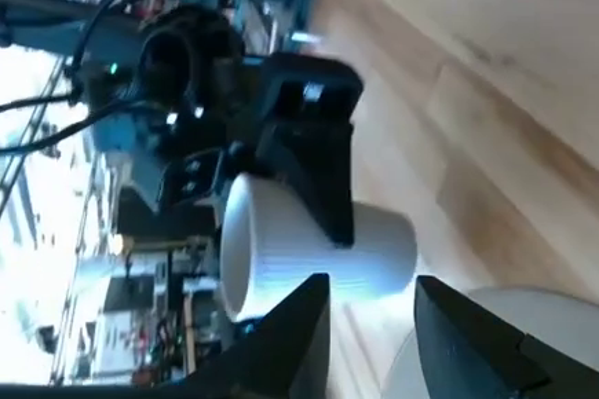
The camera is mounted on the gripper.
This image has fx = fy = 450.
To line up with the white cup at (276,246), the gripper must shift left.
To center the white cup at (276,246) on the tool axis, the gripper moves 1.7 inches left and 1.5 inches down.
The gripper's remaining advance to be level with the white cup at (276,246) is 4.8 inches.
